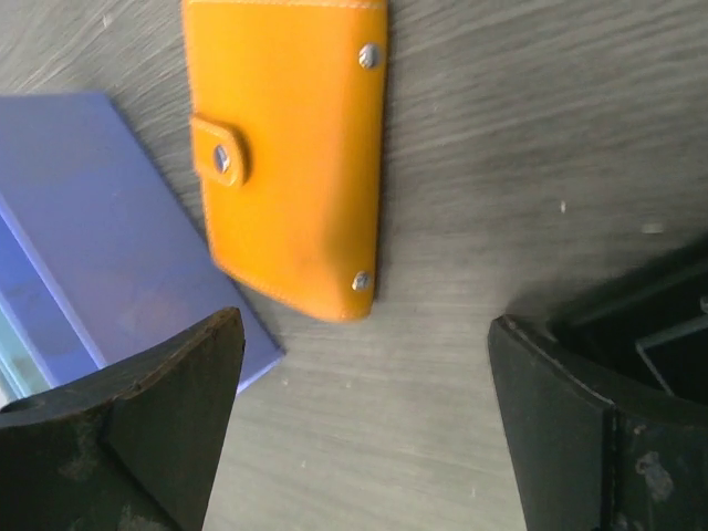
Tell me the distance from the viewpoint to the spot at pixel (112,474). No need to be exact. about 8 centimetres
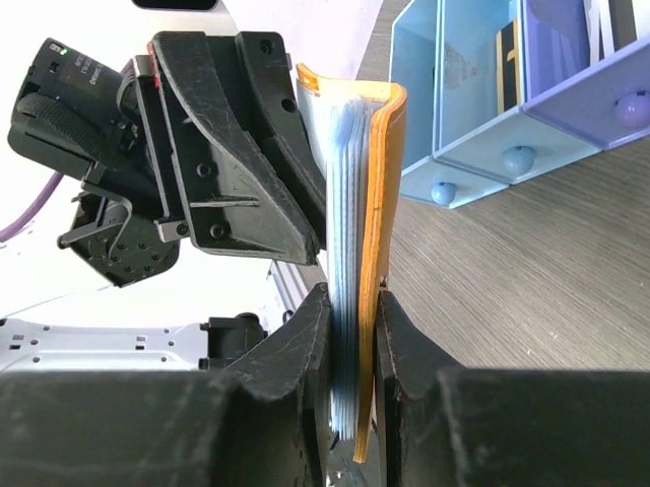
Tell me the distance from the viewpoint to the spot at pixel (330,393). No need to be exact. about 11 centimetres
